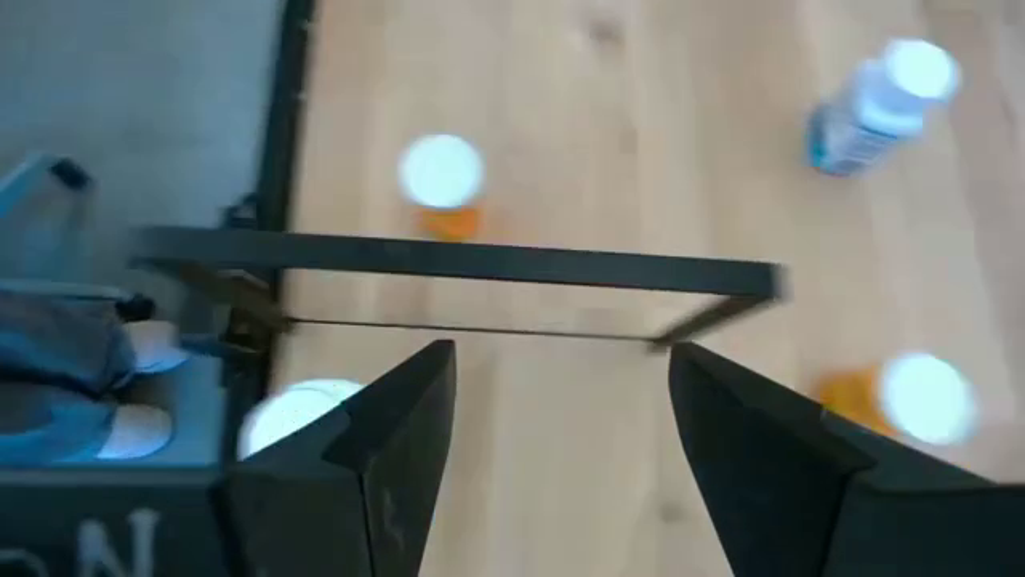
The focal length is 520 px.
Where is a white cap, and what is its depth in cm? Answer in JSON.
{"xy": [439, 165], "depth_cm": 28.8}
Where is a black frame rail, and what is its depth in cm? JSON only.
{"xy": [189, 254], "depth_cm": 15.2}
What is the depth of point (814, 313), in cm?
34.3
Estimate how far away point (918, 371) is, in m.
0.267
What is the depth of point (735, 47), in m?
0.401
